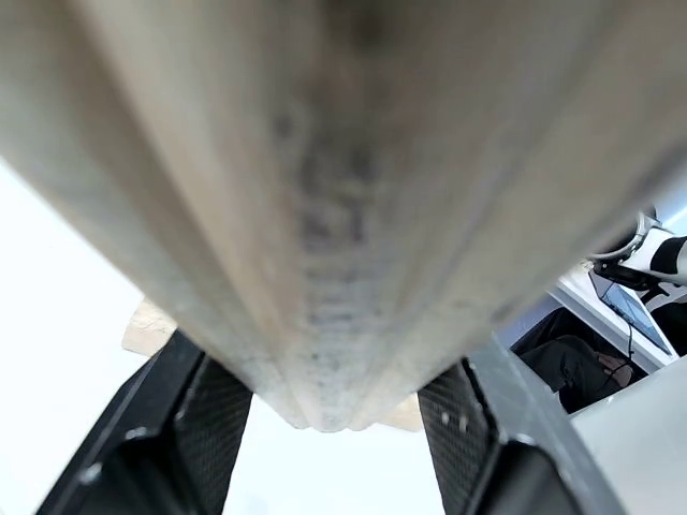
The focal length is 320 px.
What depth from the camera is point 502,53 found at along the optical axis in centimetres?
2.7

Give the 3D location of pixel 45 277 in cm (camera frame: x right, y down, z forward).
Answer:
(-19.5, 0.2, 21.3)

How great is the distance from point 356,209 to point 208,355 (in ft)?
0.149

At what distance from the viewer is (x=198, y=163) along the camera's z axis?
34 mm

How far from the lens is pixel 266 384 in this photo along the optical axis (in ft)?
0.242

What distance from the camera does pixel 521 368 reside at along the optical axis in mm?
63

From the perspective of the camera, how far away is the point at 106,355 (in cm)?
20.2

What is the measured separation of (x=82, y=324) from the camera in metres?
0.207

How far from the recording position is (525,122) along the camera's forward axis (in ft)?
0.101

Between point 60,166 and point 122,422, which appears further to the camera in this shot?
point 122,422

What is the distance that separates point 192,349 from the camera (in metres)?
0.064

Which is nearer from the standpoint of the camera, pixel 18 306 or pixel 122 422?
pixel 122 422

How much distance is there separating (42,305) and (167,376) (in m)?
0.209

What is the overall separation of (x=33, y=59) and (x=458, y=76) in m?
0.037

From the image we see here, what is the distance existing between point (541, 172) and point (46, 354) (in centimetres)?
25.1

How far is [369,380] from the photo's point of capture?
0.069 m

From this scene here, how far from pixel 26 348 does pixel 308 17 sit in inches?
9.63

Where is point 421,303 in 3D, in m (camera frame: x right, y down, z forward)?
(0.012, 0.004, 0.050)

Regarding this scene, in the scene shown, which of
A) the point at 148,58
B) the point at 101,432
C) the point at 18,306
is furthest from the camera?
the point at 18,306

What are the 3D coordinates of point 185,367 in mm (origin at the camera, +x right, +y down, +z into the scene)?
(-30, 18, 61)

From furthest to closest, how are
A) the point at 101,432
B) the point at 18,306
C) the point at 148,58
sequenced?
the point at 18,306 > the point at 101,432 > the point at 148,58

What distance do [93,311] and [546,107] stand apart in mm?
264
